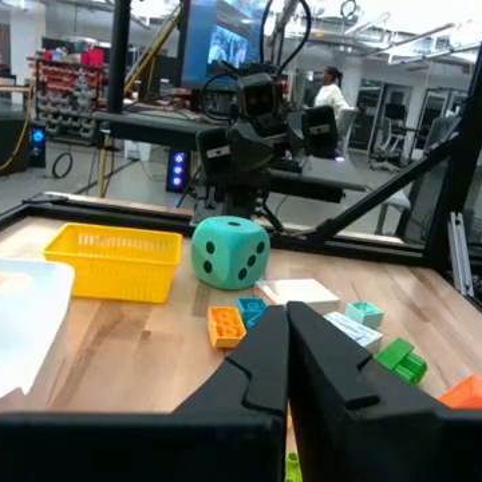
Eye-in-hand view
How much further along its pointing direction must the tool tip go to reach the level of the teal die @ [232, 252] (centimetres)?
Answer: 42 centimetres forward.
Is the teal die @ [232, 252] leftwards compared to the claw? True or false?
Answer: True
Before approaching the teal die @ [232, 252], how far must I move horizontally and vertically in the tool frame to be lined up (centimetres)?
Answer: 2 centimetres left, 14 centimetres down.
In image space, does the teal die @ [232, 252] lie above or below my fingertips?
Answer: Above.
